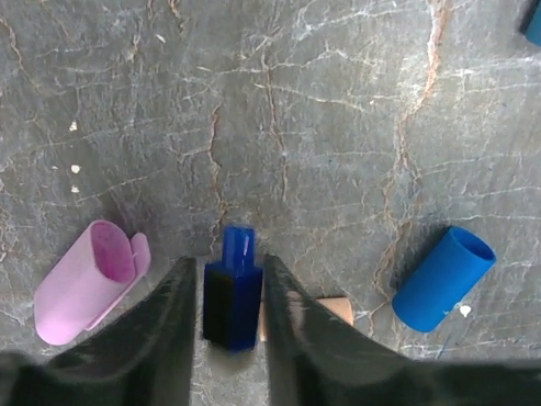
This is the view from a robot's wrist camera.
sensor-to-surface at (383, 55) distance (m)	0.119
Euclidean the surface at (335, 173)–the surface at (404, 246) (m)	0.034
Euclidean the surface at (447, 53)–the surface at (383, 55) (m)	0.015
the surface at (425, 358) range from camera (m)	0.179
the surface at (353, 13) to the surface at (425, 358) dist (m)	0.127
